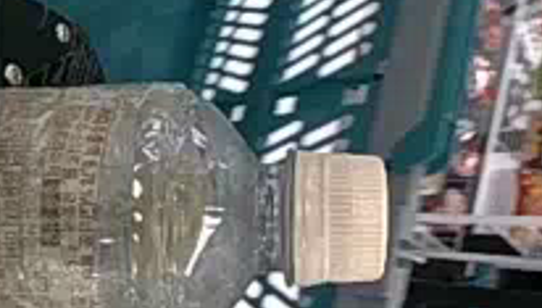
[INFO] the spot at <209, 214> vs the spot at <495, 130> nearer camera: the spot at <209, 214>
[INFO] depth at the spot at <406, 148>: 10 inches
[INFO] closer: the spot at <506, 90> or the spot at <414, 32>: the spot at <414, 32>
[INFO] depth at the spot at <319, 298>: 11 inches
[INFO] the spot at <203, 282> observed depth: 5 inches
